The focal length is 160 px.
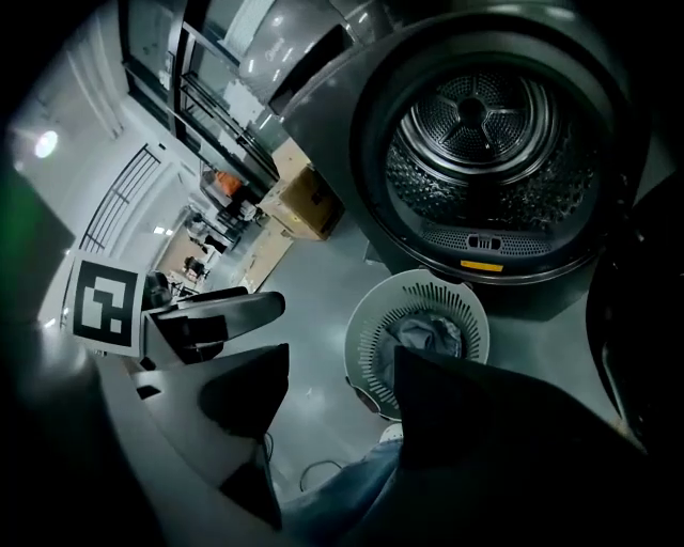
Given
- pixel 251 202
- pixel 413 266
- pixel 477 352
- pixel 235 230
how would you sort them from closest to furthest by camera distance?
pixel 477 352 → pixel 413 266 → pixel 251 202 → pixel 235 230

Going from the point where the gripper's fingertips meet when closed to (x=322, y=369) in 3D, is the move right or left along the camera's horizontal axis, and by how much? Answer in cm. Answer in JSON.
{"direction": "left", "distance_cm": 9.0}

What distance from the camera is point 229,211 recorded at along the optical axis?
301.8cm

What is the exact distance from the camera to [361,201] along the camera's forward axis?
327 millimetres

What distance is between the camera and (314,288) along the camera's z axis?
1044mm

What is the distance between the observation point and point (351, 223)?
117.8 cm

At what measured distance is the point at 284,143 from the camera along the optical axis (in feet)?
3.42

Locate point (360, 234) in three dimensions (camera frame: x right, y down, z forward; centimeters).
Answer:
(12.5, -24.5, 106.0)

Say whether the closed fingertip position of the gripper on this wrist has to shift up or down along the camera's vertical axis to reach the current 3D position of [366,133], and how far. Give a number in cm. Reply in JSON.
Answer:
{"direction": "up", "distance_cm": 25.1}

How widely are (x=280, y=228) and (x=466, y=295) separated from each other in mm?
2063

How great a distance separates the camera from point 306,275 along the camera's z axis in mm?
1168

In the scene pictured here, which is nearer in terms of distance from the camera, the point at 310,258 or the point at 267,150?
the point at 310,258

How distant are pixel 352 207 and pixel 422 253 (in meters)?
0.22

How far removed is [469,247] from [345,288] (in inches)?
26.16

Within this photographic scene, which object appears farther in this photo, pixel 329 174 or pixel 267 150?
pixel 267 150

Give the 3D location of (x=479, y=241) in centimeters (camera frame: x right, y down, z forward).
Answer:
(31.5, -6.7, 30.1)

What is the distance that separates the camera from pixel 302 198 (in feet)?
3.40

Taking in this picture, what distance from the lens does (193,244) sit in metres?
3.51

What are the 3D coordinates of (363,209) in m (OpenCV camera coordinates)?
(0.050, -0.139, 0.350)

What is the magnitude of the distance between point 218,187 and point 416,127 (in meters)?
3.23

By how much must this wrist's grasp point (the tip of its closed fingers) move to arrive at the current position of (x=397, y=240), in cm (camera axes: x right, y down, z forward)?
(15.0, -13.2, 29.7)

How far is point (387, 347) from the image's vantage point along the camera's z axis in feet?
1.41

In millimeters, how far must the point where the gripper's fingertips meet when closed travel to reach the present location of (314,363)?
791

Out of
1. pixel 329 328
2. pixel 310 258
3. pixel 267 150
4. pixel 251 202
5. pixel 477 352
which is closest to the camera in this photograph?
pixel 477 352

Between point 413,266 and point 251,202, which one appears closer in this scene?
point 413,266

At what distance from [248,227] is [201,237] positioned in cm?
160.3

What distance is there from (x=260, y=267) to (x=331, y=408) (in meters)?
1.58
